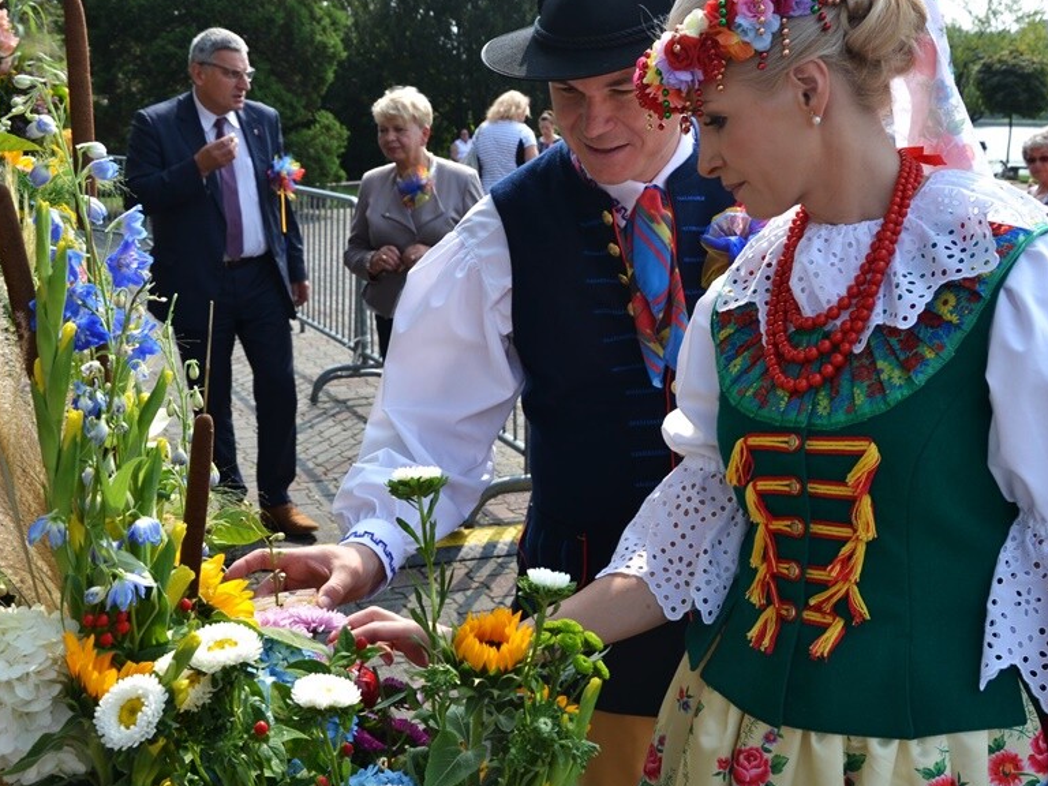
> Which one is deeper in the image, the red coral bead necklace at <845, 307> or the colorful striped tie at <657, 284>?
The colorful striped tie, by depth.
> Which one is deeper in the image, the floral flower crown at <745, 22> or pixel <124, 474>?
The floral flower crown at <745, 22>, by depth.
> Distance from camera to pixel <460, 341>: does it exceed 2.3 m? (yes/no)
no
